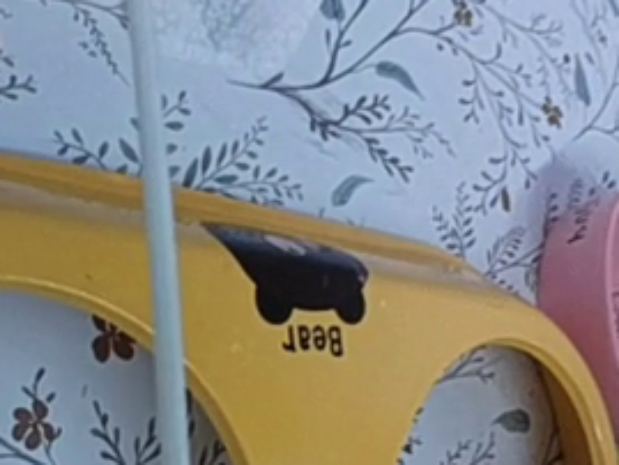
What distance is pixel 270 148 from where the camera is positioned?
0.884ft

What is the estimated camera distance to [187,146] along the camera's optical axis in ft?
0.81

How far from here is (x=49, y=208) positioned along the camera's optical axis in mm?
172

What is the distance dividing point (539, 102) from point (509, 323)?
0.569 ft

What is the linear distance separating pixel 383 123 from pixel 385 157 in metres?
0.01

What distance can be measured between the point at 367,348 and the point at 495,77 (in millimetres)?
208

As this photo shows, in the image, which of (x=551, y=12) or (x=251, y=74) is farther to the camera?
(x=551, y=12)

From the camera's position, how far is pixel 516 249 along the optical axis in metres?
0.35

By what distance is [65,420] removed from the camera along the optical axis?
20.0cm

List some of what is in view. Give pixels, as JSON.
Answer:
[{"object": "white pole", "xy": [143, 93]}]

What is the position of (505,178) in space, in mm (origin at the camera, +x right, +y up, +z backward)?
(91, 25, -357)

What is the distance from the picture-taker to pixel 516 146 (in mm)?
371

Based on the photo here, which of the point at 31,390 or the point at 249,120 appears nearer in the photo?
the point at 31,390

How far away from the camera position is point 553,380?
30.3 cm

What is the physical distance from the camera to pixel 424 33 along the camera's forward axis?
34.5cm

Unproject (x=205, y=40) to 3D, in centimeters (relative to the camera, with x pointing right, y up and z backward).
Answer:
(-3.4, 6.5, -25.8)

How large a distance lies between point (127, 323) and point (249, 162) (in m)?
0.10

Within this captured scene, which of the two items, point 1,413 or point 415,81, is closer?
point 1,413
